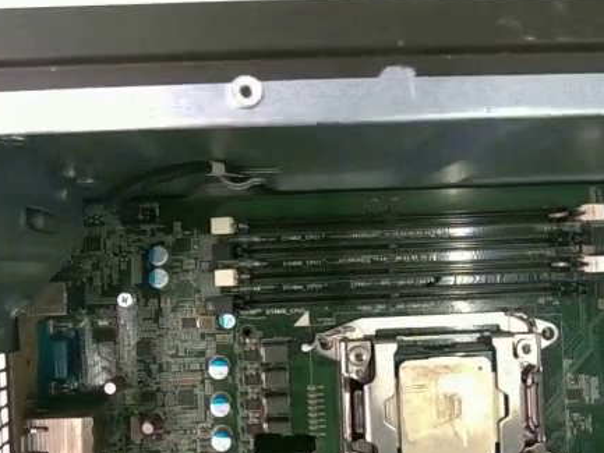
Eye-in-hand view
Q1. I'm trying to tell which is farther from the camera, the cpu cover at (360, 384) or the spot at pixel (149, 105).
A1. The cpu cover at (360, 384).

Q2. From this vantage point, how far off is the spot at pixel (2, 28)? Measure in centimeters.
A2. Roughly 7.8 centimeters.

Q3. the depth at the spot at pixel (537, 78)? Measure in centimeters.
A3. Roughly 8.8 centimeters.

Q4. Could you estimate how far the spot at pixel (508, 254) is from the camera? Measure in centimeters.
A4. Roughly 24.0 centimeters.

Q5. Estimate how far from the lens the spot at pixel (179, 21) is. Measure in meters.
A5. Roughly 0.081 meters.

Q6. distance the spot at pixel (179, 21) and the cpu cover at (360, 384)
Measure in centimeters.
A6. Roughly 17.8 centimeters.

